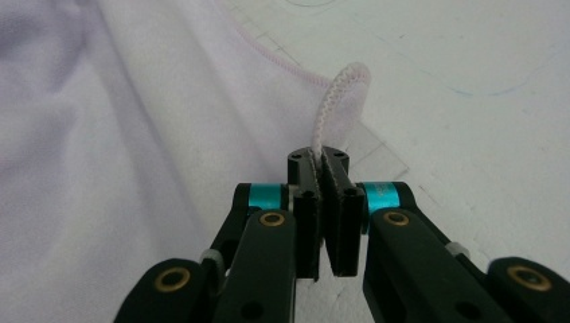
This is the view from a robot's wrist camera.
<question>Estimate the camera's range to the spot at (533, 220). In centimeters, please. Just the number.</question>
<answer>14.0</answer>
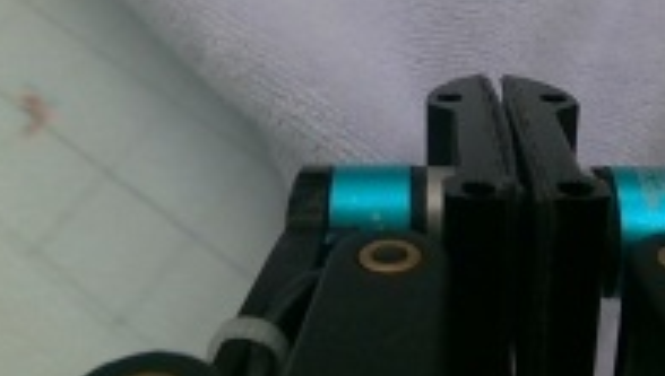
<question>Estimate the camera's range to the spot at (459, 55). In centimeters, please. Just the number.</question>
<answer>15.3</answer>
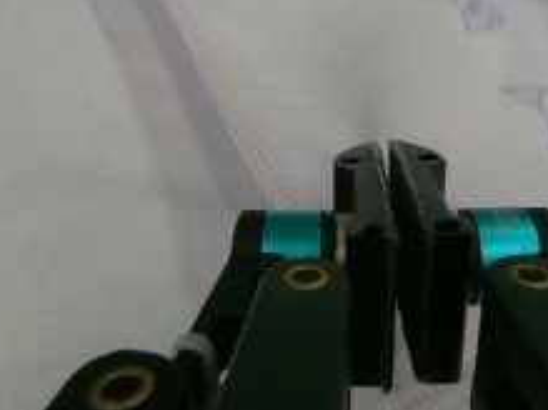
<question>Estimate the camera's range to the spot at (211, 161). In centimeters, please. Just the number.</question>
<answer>18.1</answer>
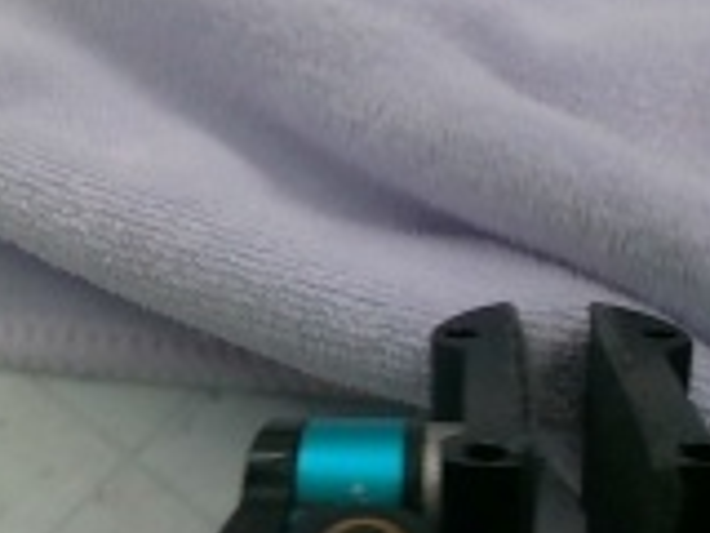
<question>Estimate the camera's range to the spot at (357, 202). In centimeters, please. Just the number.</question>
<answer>12.6</answer>
